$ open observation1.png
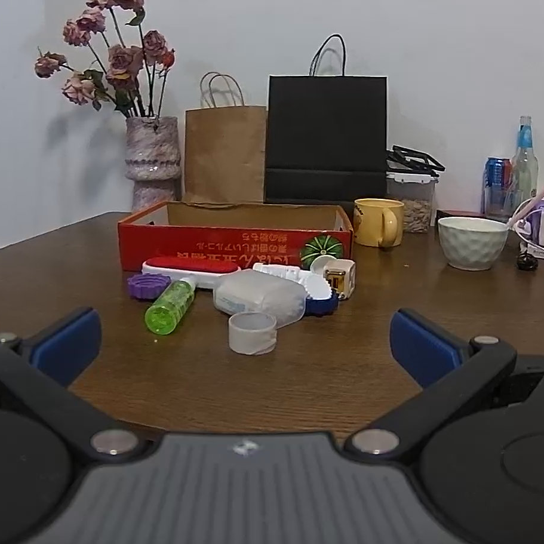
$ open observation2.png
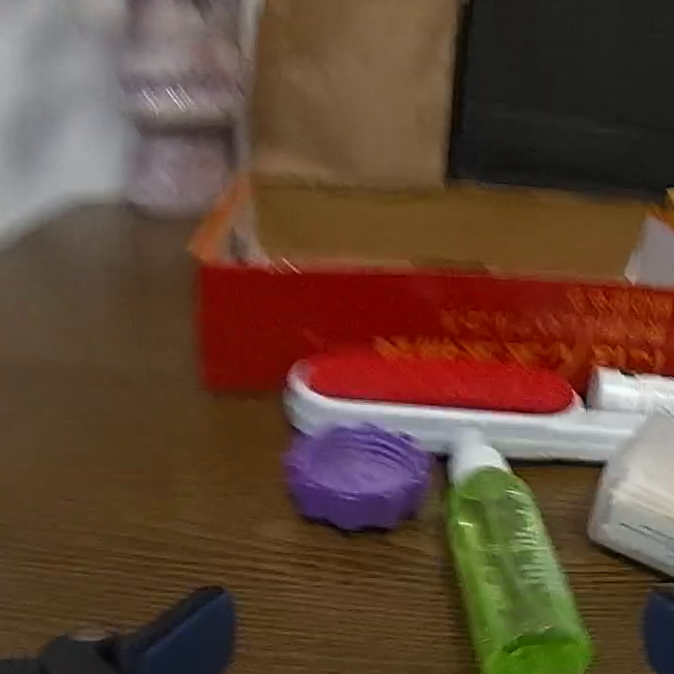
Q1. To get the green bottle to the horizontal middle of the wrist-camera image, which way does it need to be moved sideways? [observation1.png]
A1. right

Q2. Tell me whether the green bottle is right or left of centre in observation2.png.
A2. right

